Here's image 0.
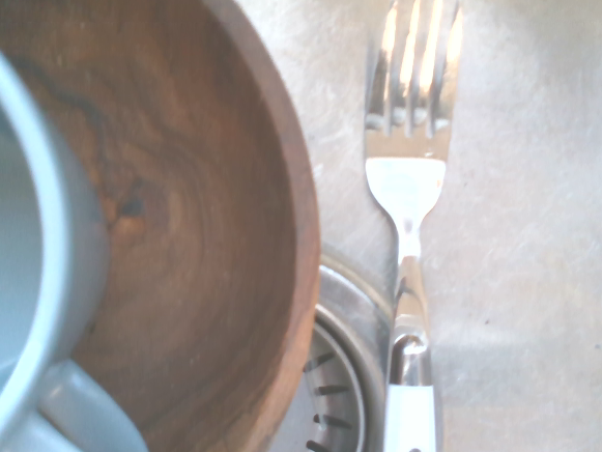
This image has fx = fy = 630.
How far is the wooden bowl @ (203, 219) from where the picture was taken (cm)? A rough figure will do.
17
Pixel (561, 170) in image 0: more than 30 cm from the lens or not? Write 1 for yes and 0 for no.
0
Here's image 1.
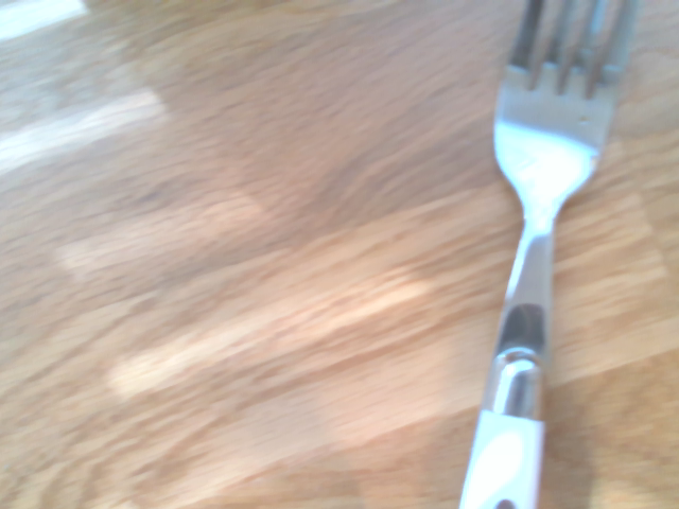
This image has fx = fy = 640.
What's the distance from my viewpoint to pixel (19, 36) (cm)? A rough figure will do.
16
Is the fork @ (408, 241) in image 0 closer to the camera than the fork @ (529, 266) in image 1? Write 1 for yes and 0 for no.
0
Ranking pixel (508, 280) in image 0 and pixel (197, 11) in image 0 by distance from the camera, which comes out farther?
pixel (508, 280) in image 0
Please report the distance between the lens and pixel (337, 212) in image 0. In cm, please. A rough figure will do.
19
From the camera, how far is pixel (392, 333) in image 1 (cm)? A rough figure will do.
15
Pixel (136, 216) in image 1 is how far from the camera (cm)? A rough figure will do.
15
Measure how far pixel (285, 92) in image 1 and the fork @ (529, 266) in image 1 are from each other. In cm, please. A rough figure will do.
7
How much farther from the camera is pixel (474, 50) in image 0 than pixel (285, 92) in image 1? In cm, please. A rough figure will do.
4
